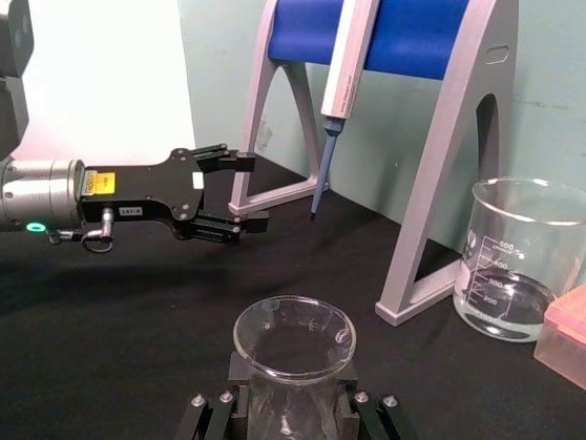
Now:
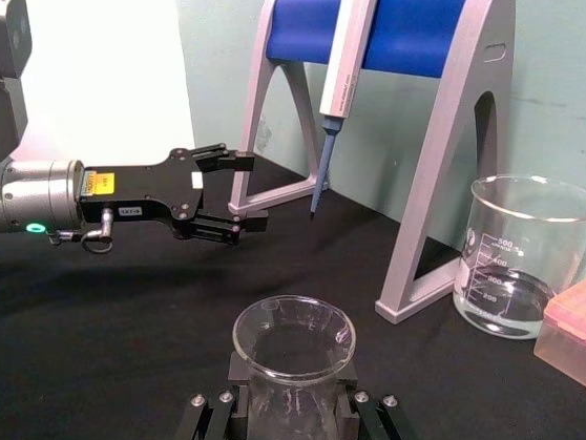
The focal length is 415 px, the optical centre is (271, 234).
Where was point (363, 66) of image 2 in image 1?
[365, 67]
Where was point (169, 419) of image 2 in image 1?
[168, 420]
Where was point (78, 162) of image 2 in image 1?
[78, 161]
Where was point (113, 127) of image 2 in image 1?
[114, 126]
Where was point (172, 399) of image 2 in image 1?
[172, 399]
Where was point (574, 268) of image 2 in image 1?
[575, 271]
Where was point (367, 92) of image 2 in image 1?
[368, 93]
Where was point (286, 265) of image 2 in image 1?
[286, 265]
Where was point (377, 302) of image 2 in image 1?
[377, 304]
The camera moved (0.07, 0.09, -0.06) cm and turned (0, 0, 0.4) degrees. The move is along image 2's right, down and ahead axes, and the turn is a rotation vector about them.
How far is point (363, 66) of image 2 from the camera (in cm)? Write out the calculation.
Match in image 1: (365, 67)
Lens distortion: small
Without the rotation = (365, 67) rotated by (0, 0, -0.4) degrees = (364, 66)
Disparity in x = 364 - 363 = 1 px, too small to triangulate
Depth ≈ 38.2 cm
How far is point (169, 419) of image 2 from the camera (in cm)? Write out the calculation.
Match in image 1: (168, 420)
Lens distortion: small
Without the rotation = (168, 420) rotated by (0, 0, -0.4) degrees = (169, 421)
Disparity in y = 421 - 419 = 2 px, too small to triangulate
Depth ≈ 29.1 cm
